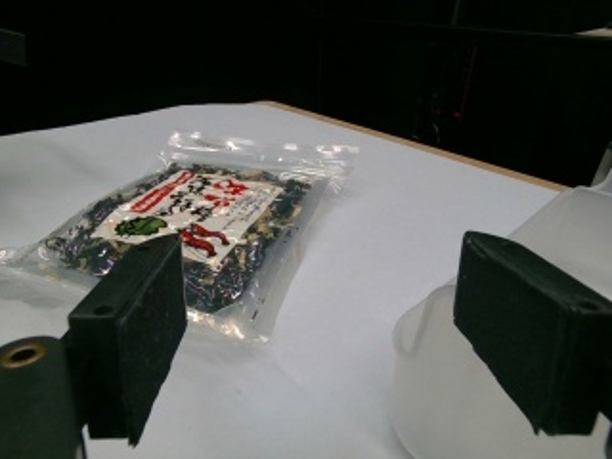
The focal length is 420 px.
the spot at pixel (343, 180) observed depth:
39.8 centimetres
distance from camera to the spot at pixel (425, 394):
14.0 centimetres
camera range to the spot at pixel (524, 150):
172.5 centimetres
the spot at pixel (412, 108) range from camera:
173.4 centimetres
